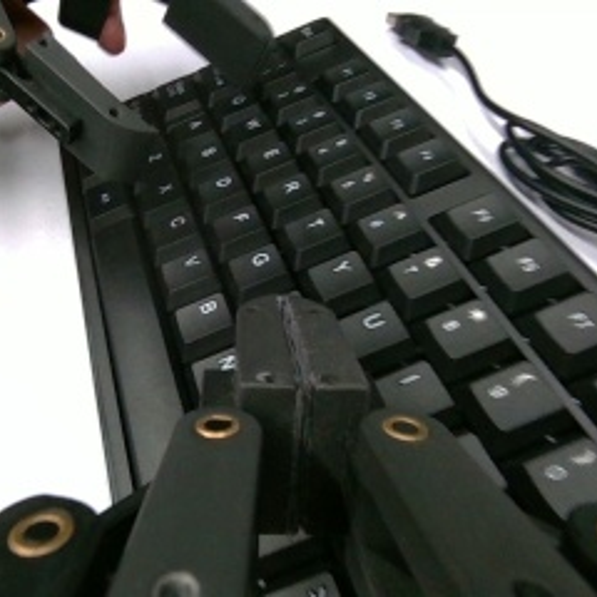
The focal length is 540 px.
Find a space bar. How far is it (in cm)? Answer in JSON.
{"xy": [148, 391], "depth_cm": 14.2}
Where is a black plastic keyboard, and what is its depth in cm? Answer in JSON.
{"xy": [312, 192], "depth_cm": 16.8}
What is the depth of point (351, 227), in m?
0.158
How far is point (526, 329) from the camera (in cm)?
12.6
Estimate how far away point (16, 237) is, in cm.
21.9
